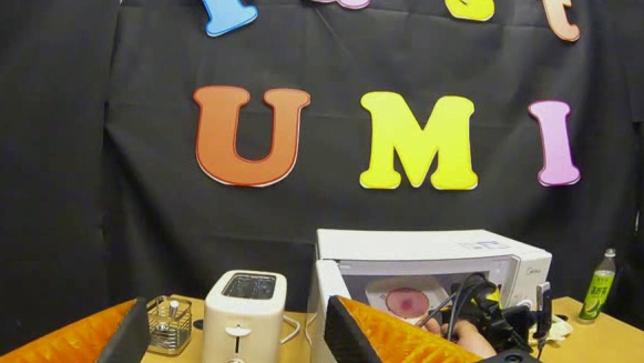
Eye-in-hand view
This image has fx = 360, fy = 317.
Query: At what distance from the camera does the microwave at (430, 251) appear?
Result: Approx. 56.1 centimetres
Query: What depth would a depth sensor at the camera report for the white toaster at (243, 308)?
Result: Approx. 46.0 centimetres
Query: Compute the depth of the spot at (130, 70) in camera coordinates.
Result: Approx. 78.7 centimetres
Query: delta depth the spot at (280, 64) vs the plate at (406, 299)?
Result: Approx. 37.5 centimetres
